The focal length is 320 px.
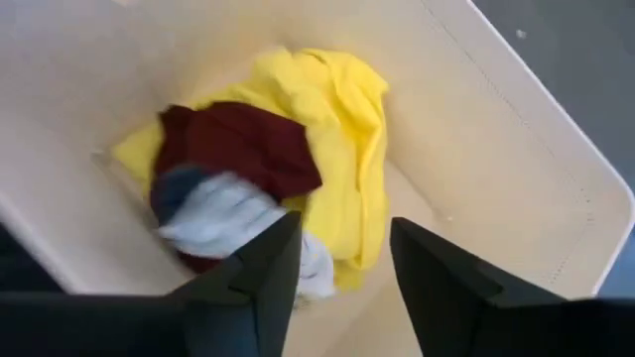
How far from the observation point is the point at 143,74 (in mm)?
281

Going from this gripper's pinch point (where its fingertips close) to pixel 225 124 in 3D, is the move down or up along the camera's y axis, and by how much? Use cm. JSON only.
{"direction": "up", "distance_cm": 6.7}

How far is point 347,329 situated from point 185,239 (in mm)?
229

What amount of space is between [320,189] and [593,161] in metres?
0.207

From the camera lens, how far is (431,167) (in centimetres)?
36.4

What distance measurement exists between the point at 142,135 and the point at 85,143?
5.4 cm

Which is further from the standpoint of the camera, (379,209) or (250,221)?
(379,209)

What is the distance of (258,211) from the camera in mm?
250

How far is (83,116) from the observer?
10.53 inches

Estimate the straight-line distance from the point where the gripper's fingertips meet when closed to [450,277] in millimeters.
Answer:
46

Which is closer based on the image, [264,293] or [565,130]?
[264,293]

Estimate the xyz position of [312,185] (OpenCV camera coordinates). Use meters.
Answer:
(-0.005, 0.006, 0.278)

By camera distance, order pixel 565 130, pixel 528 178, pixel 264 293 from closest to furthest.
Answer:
1. pixel 264 293
2. pixel 565 130
3. pixel 528 178

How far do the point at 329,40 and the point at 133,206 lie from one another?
26.6cm

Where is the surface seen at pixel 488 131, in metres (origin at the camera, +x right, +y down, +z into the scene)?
(0.150, -0.042, 0.282)

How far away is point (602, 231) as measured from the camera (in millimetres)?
239

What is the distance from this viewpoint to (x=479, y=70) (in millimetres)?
254

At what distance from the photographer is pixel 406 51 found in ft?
0.958

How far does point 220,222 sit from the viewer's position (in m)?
0.241

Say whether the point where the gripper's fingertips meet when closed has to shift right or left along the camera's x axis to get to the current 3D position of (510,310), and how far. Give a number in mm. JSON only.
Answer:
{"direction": "right", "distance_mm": 19}

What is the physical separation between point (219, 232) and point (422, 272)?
187 mm

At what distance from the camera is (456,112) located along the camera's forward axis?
0.963ft

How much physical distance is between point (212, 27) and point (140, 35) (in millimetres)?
70

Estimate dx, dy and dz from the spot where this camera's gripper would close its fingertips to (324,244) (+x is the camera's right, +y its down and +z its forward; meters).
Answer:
(-0.005, 0.038, 0.168)

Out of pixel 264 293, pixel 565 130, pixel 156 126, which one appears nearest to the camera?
pixel 264 293

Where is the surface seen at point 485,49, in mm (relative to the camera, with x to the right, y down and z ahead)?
(125, -97, 239)
